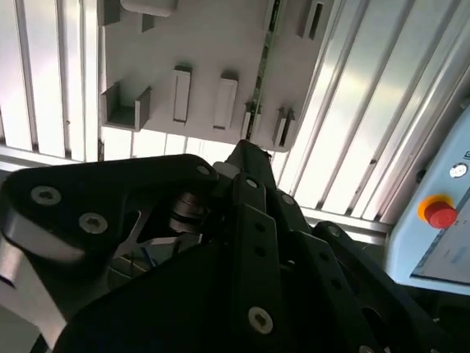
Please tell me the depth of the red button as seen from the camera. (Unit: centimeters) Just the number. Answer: 34.1
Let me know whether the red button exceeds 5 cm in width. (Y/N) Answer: N
